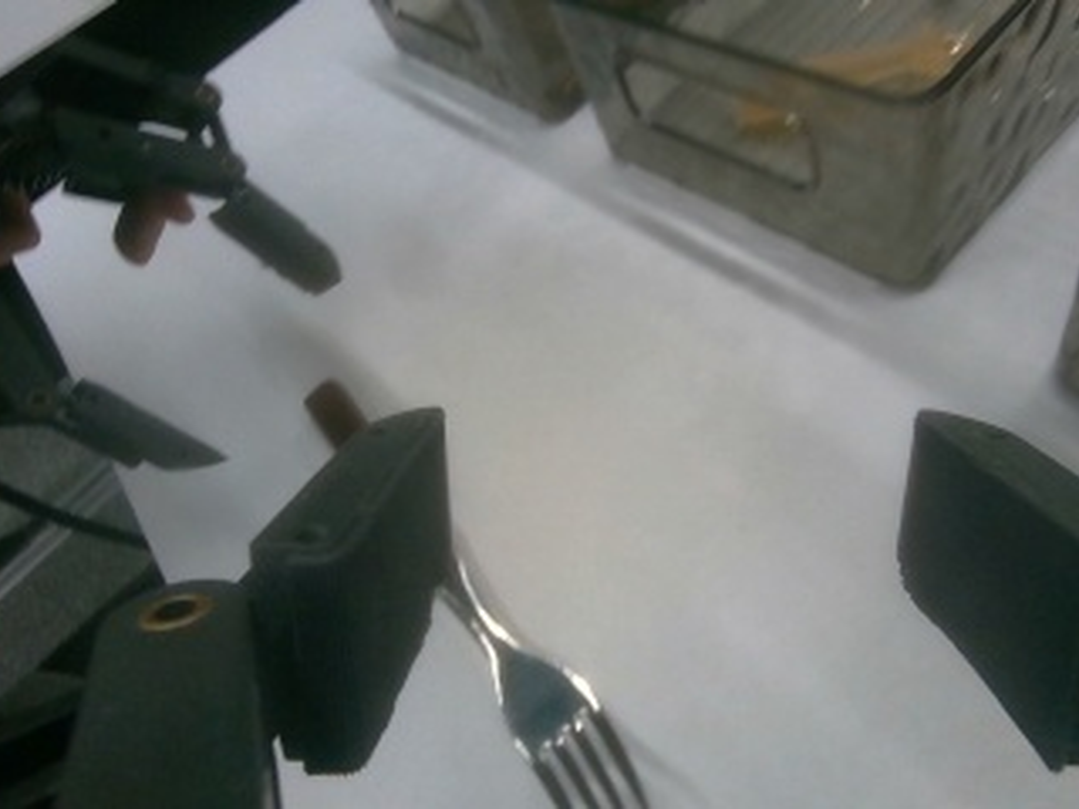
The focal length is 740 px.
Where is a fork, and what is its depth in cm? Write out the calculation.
Pixel: (568, 743)
Opposite edges: (499, 706), (568, 671)
Size in the image = √((568 - 499)² + (706 - 671)²) = 77 px
Physical size ≈ 2.2 cm
Distance from the camera = focal length × physical size / size in the image = 740 × 2.2 / 77 = 21.1 cm
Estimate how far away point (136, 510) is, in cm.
29.5
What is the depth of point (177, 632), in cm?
6.1
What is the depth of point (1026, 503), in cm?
7.5
